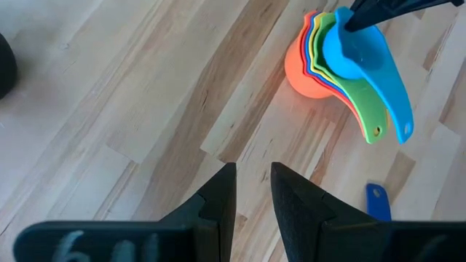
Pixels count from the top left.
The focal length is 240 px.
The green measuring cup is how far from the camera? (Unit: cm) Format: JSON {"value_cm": 23.7}
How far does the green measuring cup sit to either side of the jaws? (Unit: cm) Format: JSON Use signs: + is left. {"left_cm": -12.2}
